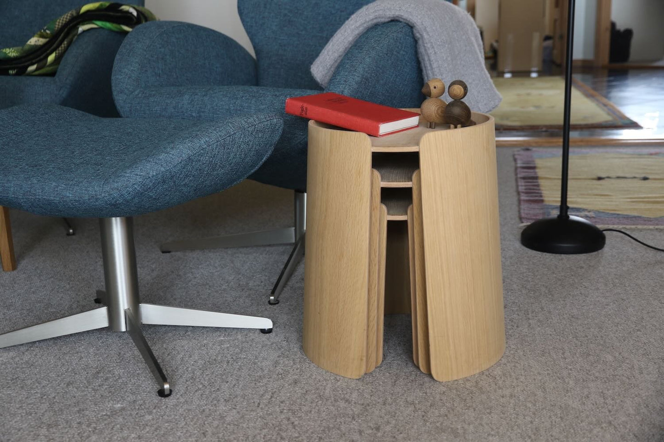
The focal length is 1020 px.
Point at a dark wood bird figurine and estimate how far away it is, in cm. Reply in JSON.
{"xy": [457, 105], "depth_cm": 164.9}
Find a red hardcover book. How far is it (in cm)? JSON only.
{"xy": [353, 113], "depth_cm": 164.2}
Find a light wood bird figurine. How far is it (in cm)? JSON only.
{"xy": [434, 102], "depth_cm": 169.3}
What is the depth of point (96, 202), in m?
1.525
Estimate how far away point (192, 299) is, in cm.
202.6
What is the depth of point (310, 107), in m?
1.703
